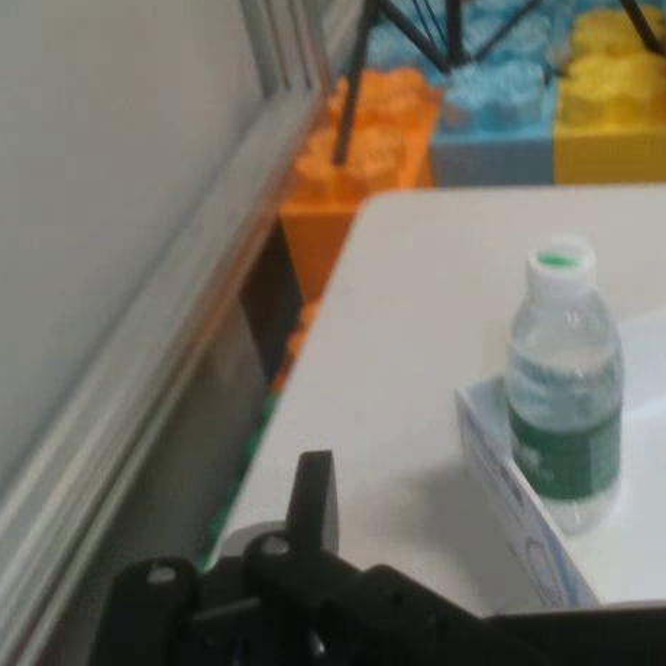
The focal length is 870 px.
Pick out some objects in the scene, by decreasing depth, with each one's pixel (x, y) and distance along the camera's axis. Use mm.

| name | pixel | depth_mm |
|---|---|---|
| blue toy block | [388, 49] | 1174 |
| blue toy block | [532, 39] | 1128 |
| orange toy block | [395, 117] | 1046 |
| blue toy block | [501, 135] | 1032 |
| clear plastic water bottle | [565, 378] | 421 |

